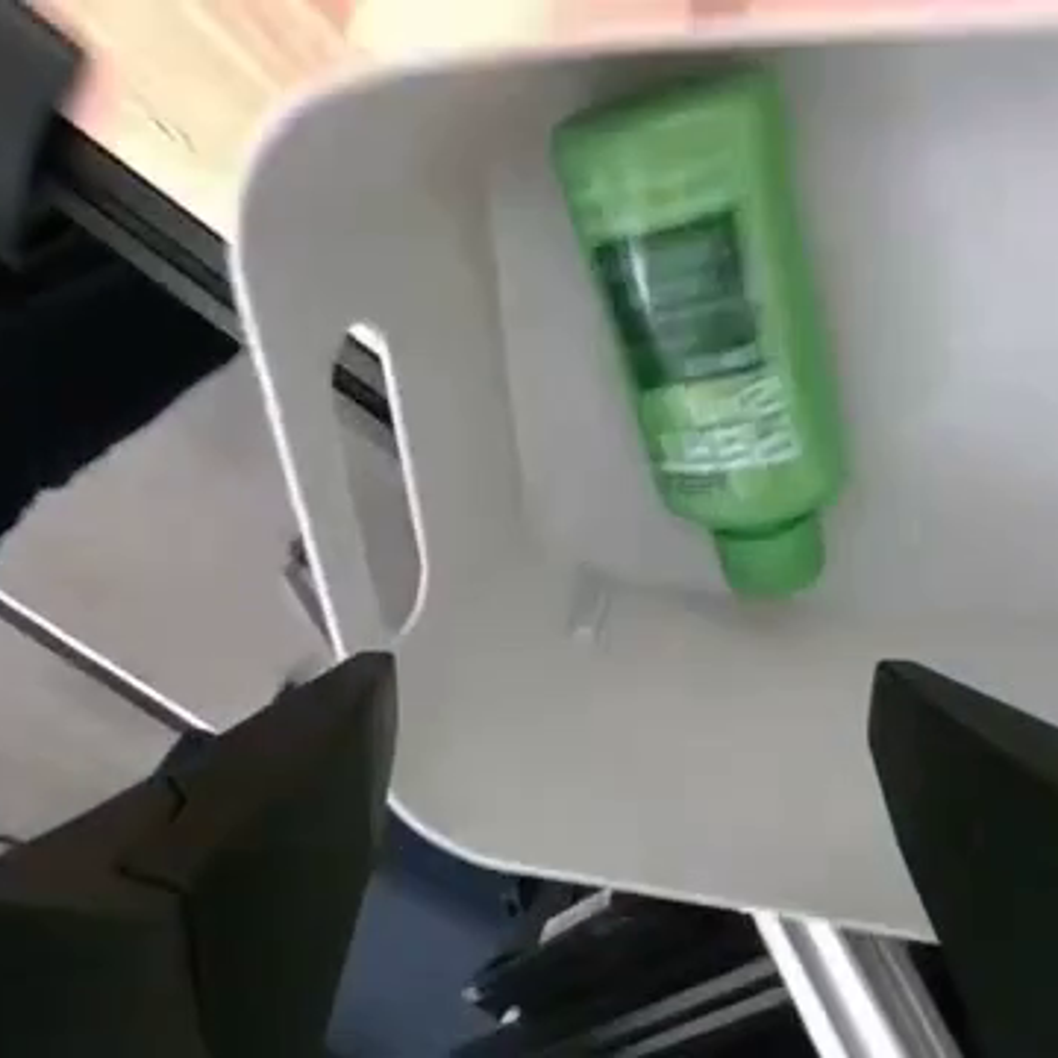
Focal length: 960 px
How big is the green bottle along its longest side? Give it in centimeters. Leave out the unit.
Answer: 9.6
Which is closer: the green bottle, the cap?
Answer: green bottle
